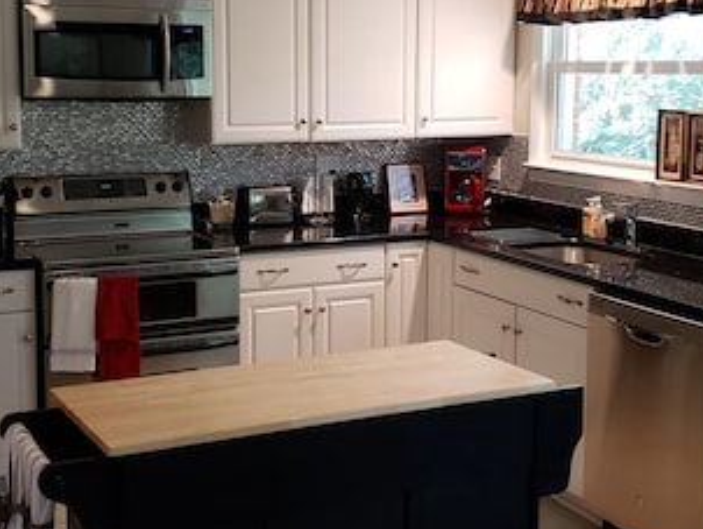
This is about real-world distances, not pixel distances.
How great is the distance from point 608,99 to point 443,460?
255cm

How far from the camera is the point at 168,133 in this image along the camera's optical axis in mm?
4598

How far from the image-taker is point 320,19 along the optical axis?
4.49m

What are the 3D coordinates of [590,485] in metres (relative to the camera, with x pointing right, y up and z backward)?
(0.81, -0.75, -3.78)

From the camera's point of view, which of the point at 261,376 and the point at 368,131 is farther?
the point at 368,131

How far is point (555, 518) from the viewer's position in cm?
399

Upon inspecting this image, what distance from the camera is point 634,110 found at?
4.37 meters

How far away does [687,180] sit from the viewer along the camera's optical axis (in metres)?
4.04

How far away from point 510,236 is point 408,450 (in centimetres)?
243

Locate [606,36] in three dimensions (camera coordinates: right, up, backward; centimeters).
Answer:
(106, 95, -448)

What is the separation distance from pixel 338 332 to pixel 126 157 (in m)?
1.15

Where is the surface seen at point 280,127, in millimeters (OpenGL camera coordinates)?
(-298, 577, -4503)

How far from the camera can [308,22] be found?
4.47 m

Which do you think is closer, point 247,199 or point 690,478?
point 690,478

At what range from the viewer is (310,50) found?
14.8 feet

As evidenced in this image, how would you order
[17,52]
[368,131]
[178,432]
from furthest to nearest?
[368,131], [17,52], [178,432]

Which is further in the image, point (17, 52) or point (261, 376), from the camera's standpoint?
point (17, 52)

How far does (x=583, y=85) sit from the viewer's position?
466cm

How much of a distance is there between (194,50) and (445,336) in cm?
157

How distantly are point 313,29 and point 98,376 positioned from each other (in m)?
1.67

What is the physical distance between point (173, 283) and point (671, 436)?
1.84 meters

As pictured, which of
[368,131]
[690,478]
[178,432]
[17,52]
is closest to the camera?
[178,432]

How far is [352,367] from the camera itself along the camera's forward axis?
2.54m
